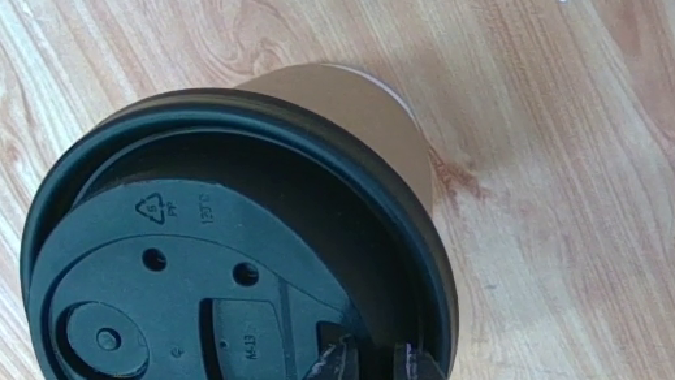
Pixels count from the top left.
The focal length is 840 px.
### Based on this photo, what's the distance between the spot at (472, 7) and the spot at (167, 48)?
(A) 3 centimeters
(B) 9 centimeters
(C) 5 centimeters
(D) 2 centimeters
B

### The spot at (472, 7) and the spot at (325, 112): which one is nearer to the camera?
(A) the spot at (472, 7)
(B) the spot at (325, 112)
B

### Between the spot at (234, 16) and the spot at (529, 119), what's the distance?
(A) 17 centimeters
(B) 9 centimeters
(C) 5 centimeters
B

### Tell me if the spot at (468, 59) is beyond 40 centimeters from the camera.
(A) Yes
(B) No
B

